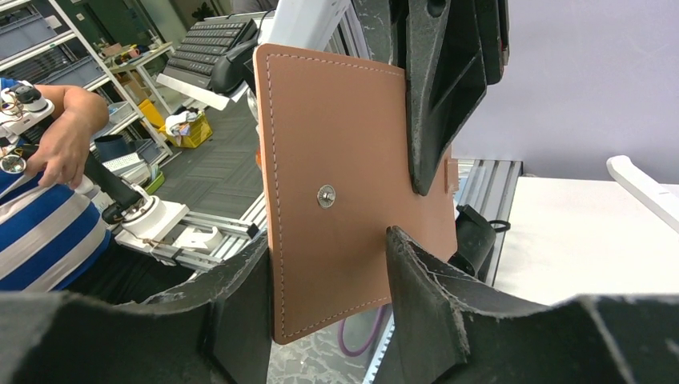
what's the real distance the surface at [388, 88] to the surface at [134, 294]
In meters, please. Reply in plain English.
Answer:
Looks like 0.894 m.
the surface at [119, 160] vs the surface at [134, 294], which is further away
Reply in plain English.
Answer:
The surface at [119, 160], I'd say.
Say which is nearer to the lens: the surface at [388, 88] or the surface at [625, 171]. Reply in plain English.
Answer:
The closer one is the surface at [388, 88].
Can you tell how far the surface at [460, 62] is from the camera? In meters, please. Reply in plain English.
Answer:
Looks like 0.171 m.
Distance from the surface at [460, 62] to the surface at [154, 35]? In meters, please. Reply in plain English.
Answer:
Around 5.357 m, point to point.
Report the depth value at the surface at [334, 150]. In meters, please. Reply in plain English.
Answer:
0.129 m from the camera.
